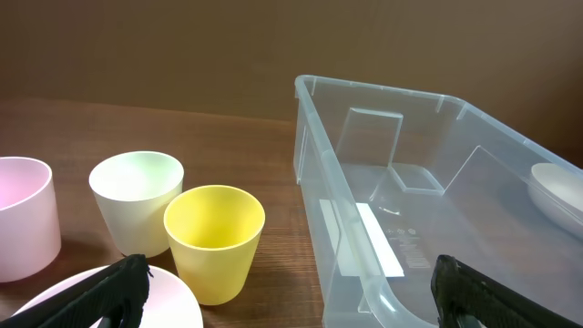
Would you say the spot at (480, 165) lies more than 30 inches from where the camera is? nope
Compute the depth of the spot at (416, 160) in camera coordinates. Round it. Estimated at 52 centimeters.
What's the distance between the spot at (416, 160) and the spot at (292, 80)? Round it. 28 centimeters or so.
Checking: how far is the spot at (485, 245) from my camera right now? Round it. I'd say 37 centimeters.
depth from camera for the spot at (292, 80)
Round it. 58 centimeters, roughly.
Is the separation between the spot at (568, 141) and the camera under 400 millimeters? nope
